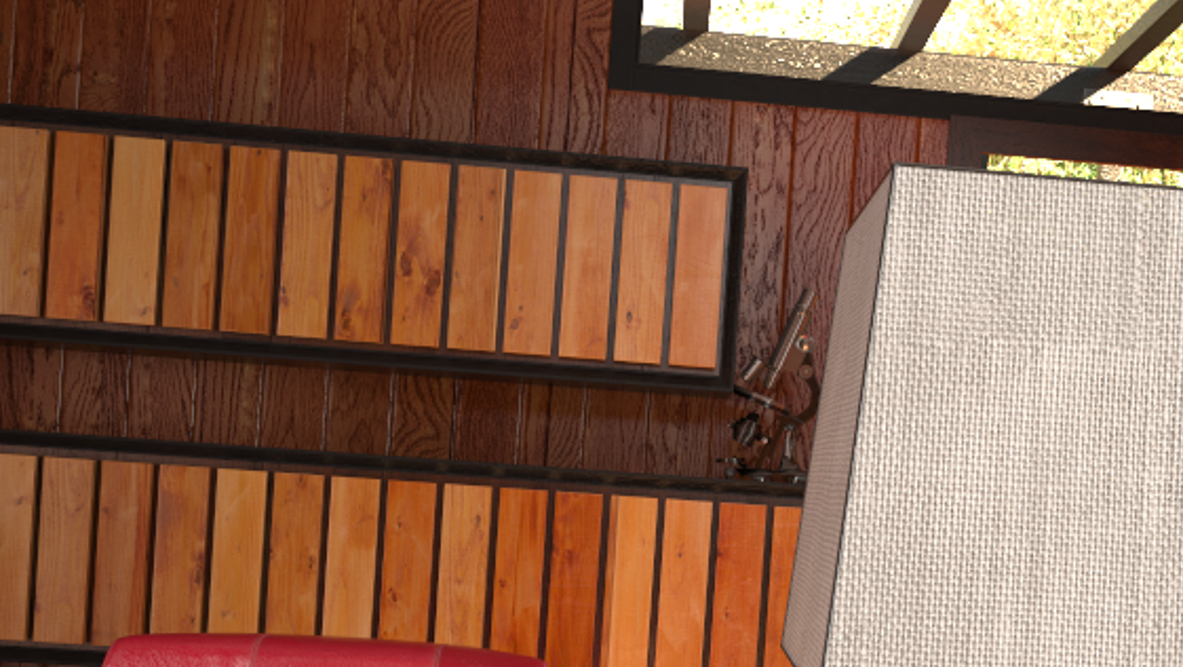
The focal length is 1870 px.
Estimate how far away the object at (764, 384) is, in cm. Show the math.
Endpoints: (803, 288), (770, 481)
Physical size ~ 35.3 cm
Size in pixels = sqrt((803 - 770)**2 + (481 - 288)**2) = 196 px
Distance = focal length * physical size / size in pixels = 1870 * 35.3 / 196 = 336.8 cm
